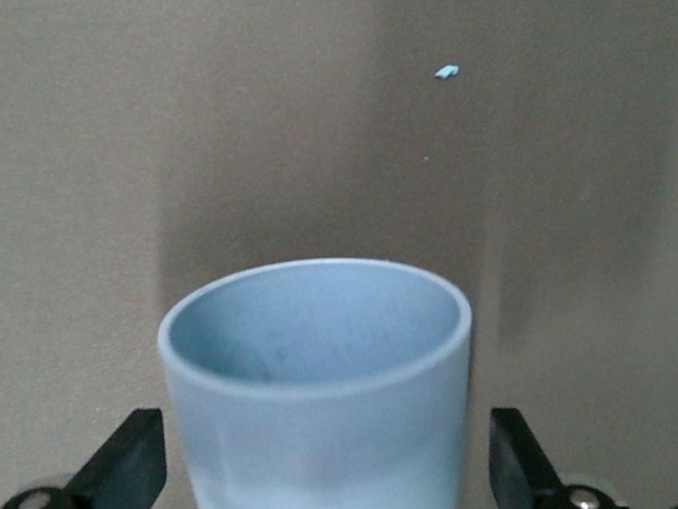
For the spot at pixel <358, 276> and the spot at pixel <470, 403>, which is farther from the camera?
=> The spot at pixel <470, 403>
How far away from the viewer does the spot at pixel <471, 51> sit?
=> Roughly 17.4 cm
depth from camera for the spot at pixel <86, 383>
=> Roughly 18.4 cm
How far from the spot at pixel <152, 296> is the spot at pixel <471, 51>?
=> Roughly 12.9 cm
